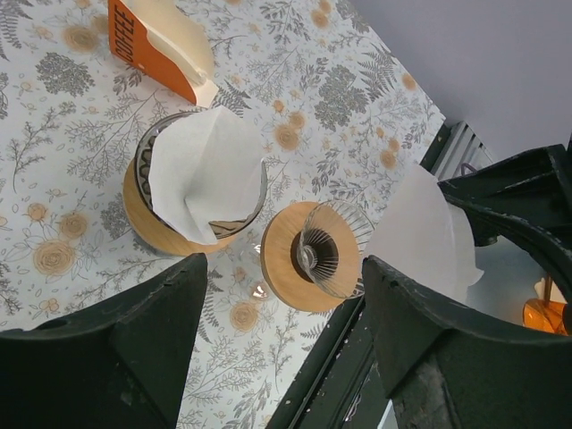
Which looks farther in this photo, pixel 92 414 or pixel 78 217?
pixel 78 217

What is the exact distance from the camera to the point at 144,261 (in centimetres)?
43.2

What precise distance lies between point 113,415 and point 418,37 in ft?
2.799

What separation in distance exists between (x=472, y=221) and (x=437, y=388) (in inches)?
8.80

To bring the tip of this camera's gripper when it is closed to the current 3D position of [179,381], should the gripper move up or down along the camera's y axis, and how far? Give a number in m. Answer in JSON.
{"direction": "down", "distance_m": 0.034}

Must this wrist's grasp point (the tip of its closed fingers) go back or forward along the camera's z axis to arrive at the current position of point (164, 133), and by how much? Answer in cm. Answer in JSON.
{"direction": "forward", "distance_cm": 10.2}

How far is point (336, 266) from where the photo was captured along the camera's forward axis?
38.8 cm

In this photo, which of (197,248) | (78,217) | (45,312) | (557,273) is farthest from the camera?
(78,217)

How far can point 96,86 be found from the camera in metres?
0.452

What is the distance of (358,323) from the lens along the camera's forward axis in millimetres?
559

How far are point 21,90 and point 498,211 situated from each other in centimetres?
51.6

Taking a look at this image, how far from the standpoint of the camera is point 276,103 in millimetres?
582

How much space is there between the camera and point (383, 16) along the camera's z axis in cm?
74.2

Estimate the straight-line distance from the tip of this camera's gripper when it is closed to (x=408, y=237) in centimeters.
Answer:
14.7

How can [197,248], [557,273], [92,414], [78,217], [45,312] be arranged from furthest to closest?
[78,217], [45,312], [197,248], [557,273], [92,414]

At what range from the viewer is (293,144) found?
0.580 metres

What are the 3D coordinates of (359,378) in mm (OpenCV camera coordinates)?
(112, 248, 536)

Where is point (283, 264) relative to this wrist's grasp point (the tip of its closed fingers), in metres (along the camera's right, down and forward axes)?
(-0.002, 0.029, 0.209)

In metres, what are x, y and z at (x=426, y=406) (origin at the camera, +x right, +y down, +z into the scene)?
(0.033, 0.045, 0.082)

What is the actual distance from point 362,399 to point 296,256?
303mm

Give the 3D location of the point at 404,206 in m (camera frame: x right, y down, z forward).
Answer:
(0.090, -0.009, 0.268)

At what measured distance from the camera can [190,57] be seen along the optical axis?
43.4cm

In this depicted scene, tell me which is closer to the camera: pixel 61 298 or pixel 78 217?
pixel 61 298

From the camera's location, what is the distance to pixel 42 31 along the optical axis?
0.436 metres

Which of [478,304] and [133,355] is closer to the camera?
[133,355]

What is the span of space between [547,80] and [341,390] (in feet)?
2.276

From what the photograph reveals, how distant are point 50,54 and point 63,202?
0.193 meters
